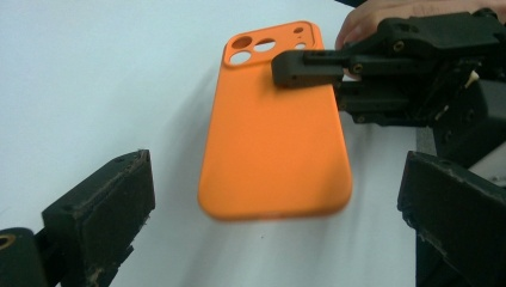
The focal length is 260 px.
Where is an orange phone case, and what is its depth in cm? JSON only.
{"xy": [276, 172], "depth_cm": 12.3}
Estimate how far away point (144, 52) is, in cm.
28.9
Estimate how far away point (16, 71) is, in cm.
24.7
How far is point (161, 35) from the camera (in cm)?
30.7
